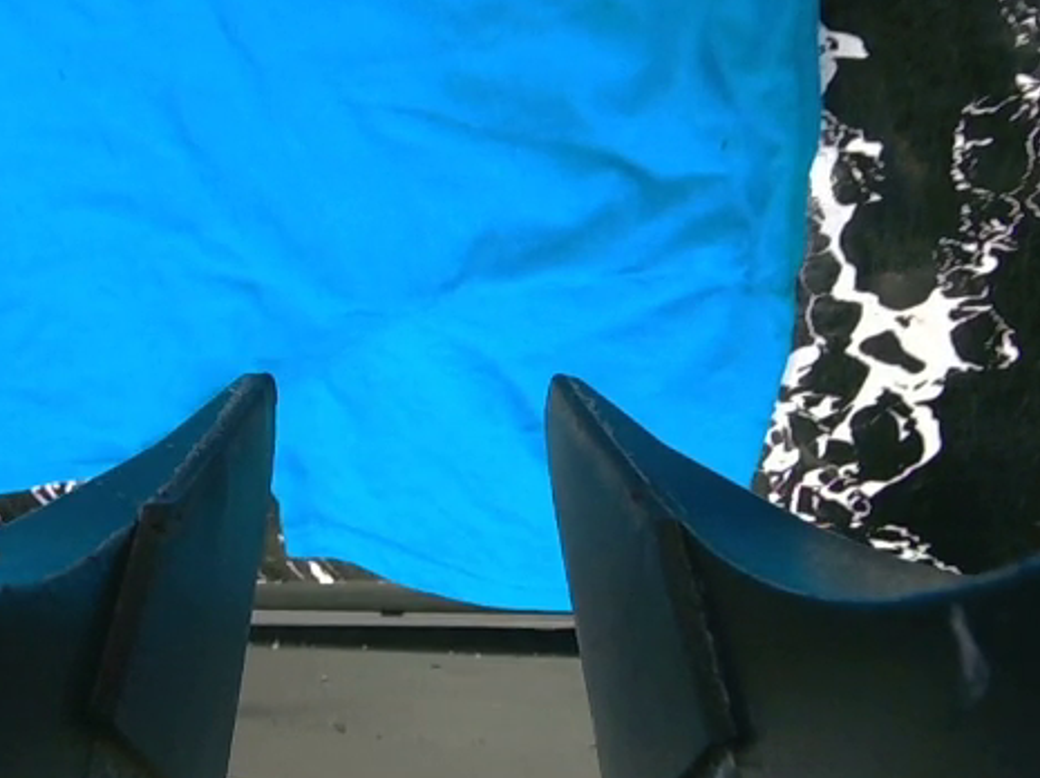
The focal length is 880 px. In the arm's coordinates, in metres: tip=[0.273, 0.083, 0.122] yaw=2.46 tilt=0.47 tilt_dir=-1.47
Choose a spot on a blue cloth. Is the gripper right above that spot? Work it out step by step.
Blue cloth: at (276, 115)
Going straight down, the gripper lands at: (548, 152)
Gap right in the picture: about -0.082 m
Gap up in the picture: about 0.001 m
Picture right, in the arm's axes = (cos(yaw), sin(yaw)) = (cos(2.46), sin(2.46)) = (-0.777, 0.630)
Picture up, in the arm's axes = (-sin(yaw), cos(yaw)) = (-0.630, -0.777)
Move = gap right * picture right + gap up * picture up = -0.082 * (-0.777, 0.630) + 0.001 * (-0.630, -0.777) = (0.063, -0.052) m
New position = tip + move = (0.273, 0.083) + (0.063, -0.052) = (0.336, 0.031) m
Distance to move = sqrt(0.063^2 + (-0.052)^2) = 0.082 m
Lined up (within 0.02 m)? 0.082 >= 0.02, so no
